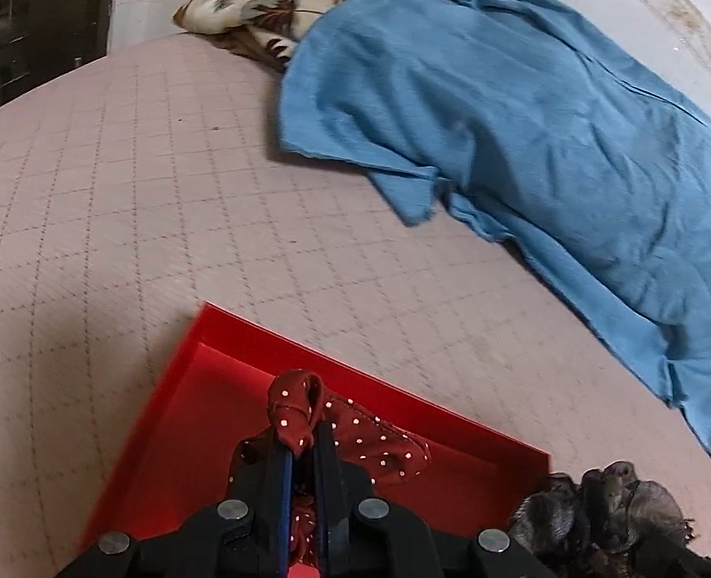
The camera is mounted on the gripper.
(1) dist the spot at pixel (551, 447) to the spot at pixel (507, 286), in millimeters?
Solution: 174
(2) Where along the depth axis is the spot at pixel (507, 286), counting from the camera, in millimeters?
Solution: 385
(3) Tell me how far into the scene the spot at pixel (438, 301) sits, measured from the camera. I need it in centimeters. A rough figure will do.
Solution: 31
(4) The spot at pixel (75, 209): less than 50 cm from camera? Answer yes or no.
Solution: Yes
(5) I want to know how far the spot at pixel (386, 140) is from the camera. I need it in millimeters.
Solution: 402
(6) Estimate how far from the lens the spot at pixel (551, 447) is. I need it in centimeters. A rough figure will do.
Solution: 27
